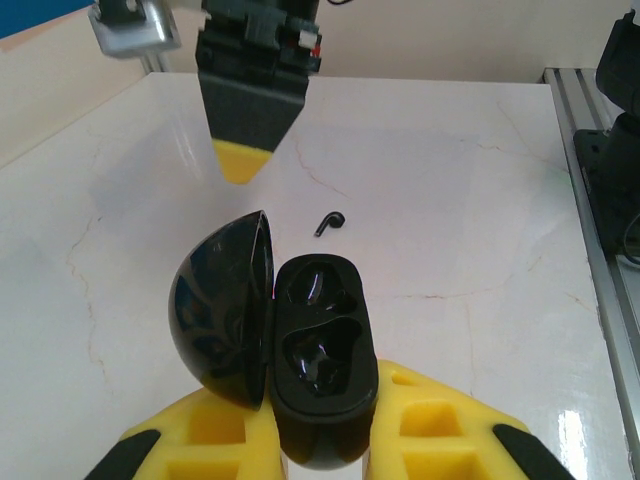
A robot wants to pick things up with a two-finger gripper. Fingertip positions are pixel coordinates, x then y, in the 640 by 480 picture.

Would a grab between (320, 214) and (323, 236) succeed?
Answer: No

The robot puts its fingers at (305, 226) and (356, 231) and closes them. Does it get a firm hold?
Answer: No

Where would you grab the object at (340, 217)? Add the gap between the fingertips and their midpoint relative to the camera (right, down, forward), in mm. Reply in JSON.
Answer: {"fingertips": [[308, 219], [358, 225]], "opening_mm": 50, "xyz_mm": [12, -15, 383]}

